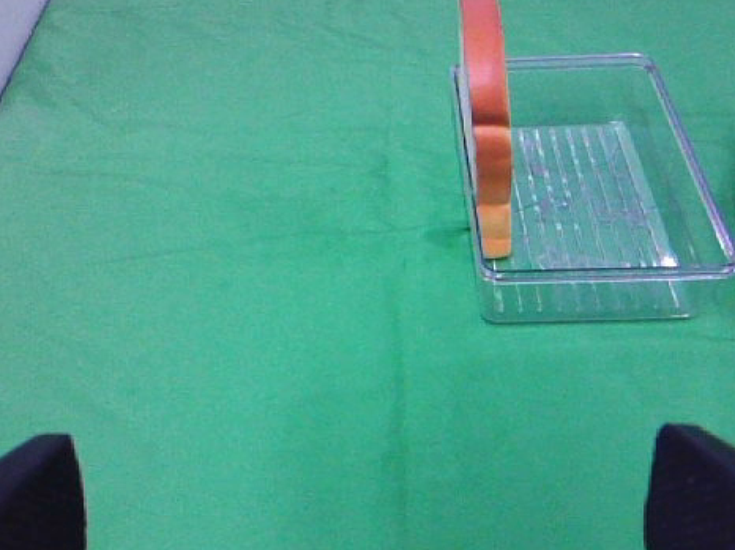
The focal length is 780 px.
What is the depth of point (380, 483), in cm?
38.5
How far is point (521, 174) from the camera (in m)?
0.523
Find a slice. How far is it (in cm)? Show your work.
Location: (483, 44)
Edges: (470, 123), (509, 120)
Span in pixels = √((509 - 470)² + (123 - 120)²) = 39 px
Actual span ≈ 2.0 cm
Distance = focal length · actual span / span in pixels = 780 · 2.0 / 39 = 40.0 cm
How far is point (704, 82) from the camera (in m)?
0.579
